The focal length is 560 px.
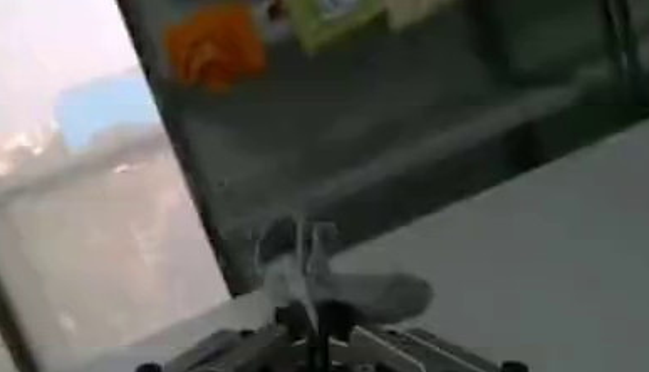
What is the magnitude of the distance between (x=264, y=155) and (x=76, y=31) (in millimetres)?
664

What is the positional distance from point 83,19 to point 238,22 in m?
0.708

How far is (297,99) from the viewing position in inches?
60.13

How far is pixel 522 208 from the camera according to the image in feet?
2.006

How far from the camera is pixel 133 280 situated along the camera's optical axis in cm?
170.1

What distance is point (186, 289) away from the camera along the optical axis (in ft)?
5.713

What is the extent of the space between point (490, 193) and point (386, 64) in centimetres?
97.3

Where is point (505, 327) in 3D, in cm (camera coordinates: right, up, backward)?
(13.1, -10.4, -41.7)

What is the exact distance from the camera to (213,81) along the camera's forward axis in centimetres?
110.1

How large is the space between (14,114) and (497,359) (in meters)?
1.590

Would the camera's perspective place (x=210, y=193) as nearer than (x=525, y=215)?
No

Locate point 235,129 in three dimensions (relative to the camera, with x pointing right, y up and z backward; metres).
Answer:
(-0.245, 0.153, -1.492)

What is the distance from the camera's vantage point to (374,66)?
157.7 centimetres

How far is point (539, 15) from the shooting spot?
1.495 metres

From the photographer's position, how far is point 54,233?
1630 millimetres

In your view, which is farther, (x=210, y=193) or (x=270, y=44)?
(x=210, y=193)

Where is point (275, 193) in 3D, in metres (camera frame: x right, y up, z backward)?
(-0.115, -0.017, -1.270)

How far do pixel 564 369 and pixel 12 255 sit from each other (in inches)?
65.81

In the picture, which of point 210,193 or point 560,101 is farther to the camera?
point 210,193

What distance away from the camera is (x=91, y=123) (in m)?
1.598

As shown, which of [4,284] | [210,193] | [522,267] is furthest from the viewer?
[4,284]

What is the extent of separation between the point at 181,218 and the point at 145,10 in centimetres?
63.1

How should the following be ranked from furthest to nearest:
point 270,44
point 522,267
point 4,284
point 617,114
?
1. point 4,284
2. point 617,114
3. point 270,44
4. point 522,267
